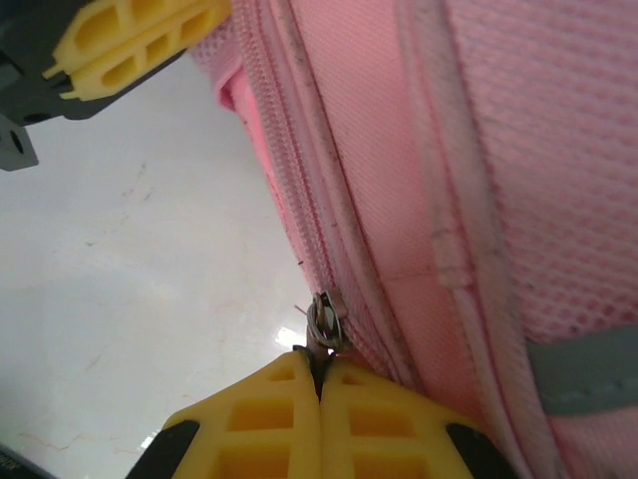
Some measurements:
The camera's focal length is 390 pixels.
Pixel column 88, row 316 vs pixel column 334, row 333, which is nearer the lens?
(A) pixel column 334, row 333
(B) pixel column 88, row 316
A
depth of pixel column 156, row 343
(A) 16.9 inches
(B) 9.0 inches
B
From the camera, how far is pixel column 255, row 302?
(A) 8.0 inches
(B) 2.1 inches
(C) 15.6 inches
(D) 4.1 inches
A
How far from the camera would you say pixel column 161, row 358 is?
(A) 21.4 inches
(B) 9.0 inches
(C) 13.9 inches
B
